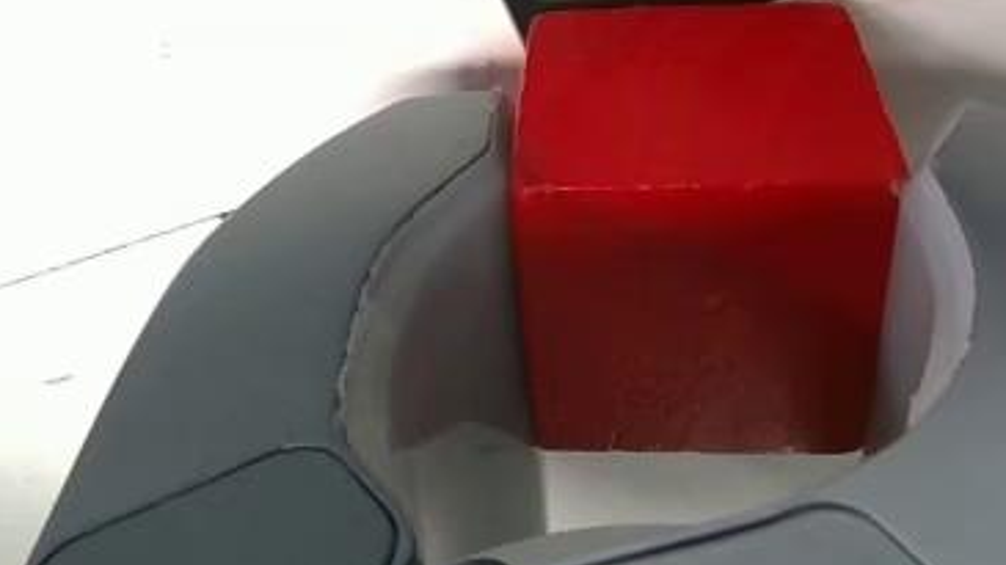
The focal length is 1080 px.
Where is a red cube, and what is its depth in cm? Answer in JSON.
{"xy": [704, 158], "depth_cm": 10.9}
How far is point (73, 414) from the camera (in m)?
0.19
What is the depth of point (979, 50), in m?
0.14
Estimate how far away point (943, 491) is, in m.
0.07
